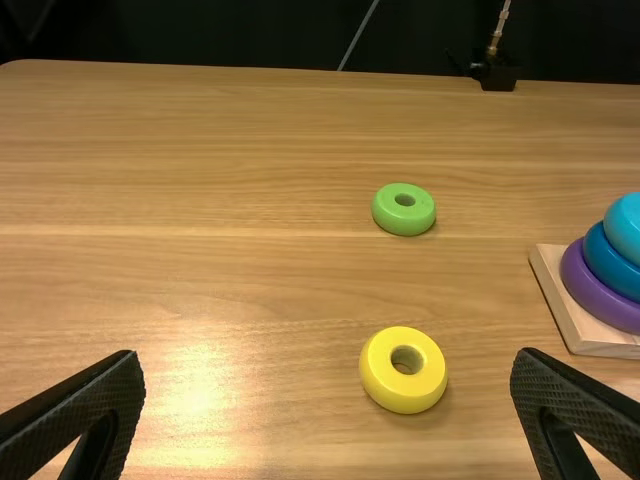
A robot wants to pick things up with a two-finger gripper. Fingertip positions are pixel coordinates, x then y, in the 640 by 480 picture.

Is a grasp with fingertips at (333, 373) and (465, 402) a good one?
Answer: Yes

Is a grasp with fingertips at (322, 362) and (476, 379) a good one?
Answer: Yes

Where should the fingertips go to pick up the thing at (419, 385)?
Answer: [[343, 350], [461, 404]]

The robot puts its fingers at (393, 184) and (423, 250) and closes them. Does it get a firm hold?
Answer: Yes

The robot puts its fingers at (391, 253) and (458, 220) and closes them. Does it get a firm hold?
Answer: No

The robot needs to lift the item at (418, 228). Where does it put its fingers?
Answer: [[359, 205], [446, 225]]

